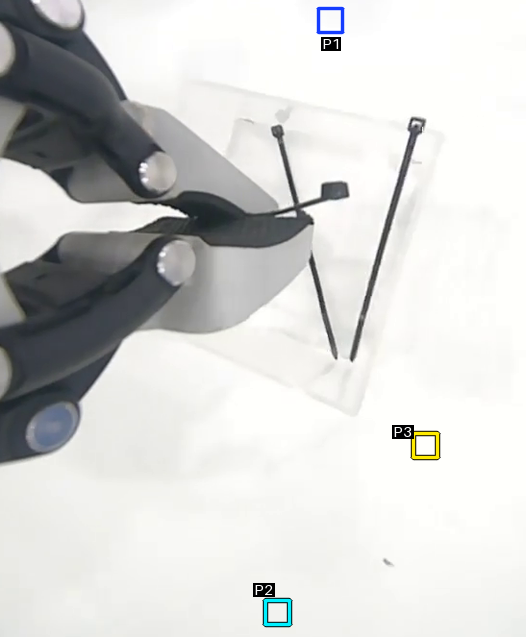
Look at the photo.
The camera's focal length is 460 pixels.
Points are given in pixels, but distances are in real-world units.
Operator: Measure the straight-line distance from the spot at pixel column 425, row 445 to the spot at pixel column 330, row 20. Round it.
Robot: about 0.17 m
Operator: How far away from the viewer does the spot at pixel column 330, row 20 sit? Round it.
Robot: about 0.16 m
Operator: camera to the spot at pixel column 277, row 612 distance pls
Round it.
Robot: about 0.20 m
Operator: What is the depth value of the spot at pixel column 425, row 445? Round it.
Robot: about 0.18 m
